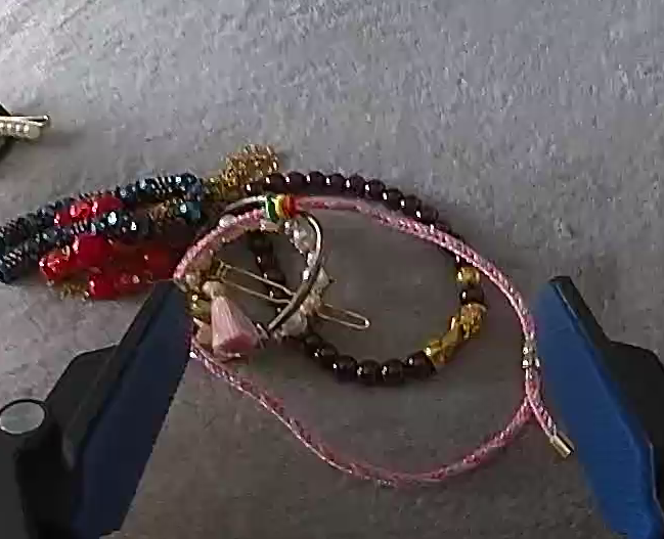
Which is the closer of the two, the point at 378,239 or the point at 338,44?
the point at 378,239

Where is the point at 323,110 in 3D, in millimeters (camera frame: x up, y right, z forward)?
(48, -3, 188)

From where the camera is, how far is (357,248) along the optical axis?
0.524ft

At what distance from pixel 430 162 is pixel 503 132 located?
2.3 cm

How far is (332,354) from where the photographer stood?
0.141 m

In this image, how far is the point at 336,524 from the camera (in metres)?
0.121

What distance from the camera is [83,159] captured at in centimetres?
19.8

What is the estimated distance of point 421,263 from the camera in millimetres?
153

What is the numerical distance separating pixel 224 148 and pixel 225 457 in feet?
0.313

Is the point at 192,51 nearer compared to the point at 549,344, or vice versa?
the point at 549,344

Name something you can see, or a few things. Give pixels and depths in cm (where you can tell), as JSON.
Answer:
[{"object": "pink cord", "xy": [398, 479]}, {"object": "pink tassel", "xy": [235, 330], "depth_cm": 13.8}, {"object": "dark bead bracelet", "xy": [397, 371]}, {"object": "gold hair pin", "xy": [315, 310], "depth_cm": 14.7}]

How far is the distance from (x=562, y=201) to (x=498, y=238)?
20mm

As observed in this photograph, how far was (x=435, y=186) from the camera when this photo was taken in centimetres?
16.5

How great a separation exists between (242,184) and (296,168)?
0.63 inches

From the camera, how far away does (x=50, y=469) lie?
7.3cm

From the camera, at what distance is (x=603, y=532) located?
0.108m

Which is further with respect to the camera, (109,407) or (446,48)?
(446,48)

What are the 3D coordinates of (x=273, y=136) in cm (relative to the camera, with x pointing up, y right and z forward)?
(4.0, -1.8, 18.7)
